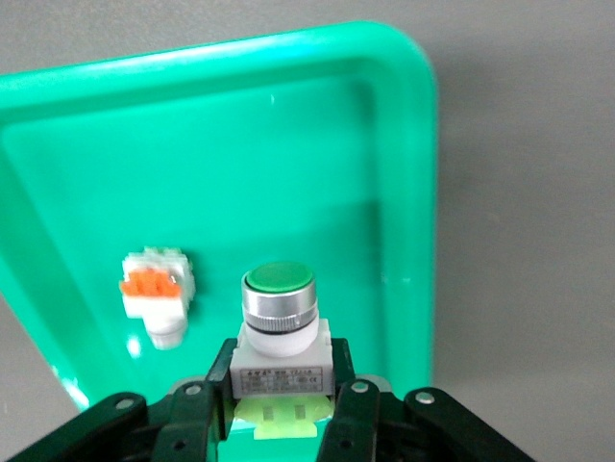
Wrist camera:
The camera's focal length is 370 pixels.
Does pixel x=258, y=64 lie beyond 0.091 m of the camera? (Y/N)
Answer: Y
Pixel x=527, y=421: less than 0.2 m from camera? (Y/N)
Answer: N
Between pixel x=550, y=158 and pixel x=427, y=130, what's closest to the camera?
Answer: pixel x=427, y=130
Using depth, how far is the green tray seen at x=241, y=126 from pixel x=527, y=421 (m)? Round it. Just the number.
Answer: 0.35
